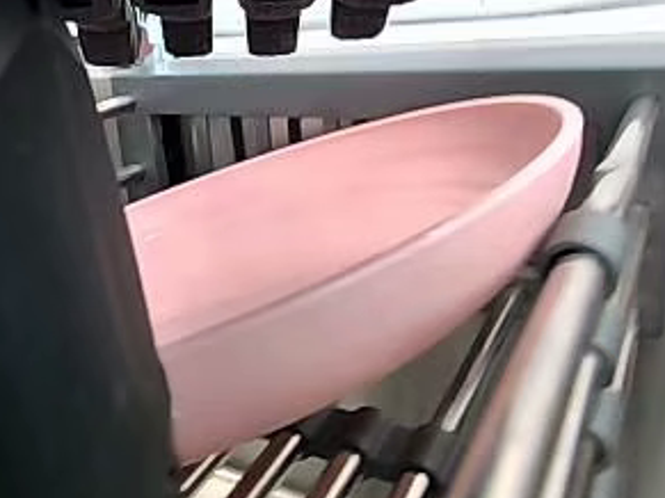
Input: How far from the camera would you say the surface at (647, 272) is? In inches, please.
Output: Close to 9.1 in.
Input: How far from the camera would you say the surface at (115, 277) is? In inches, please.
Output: Close to 2.4 in.
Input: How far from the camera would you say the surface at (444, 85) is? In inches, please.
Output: Close to 11.6 in.
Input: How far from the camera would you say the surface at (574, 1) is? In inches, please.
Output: Close to 13.9 in.
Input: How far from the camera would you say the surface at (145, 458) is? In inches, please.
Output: Close to 2.6 in.
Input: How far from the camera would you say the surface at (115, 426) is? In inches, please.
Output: Close to 2.4 in.
